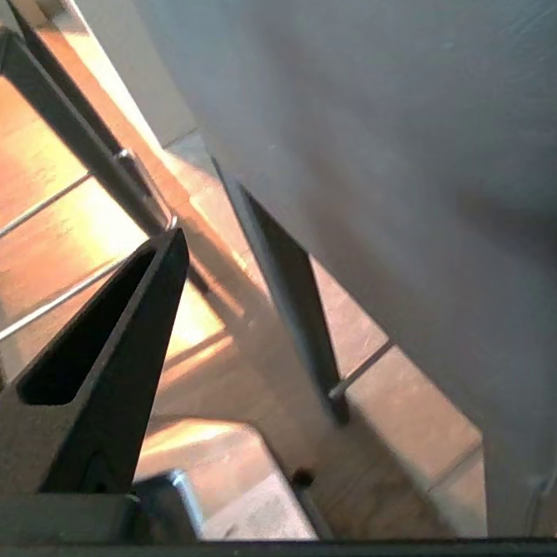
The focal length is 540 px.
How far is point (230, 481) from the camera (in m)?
0.583
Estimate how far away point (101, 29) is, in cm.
118.4
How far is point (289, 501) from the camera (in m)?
0.556
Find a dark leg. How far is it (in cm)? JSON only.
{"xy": [280, 256], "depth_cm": 57.5}
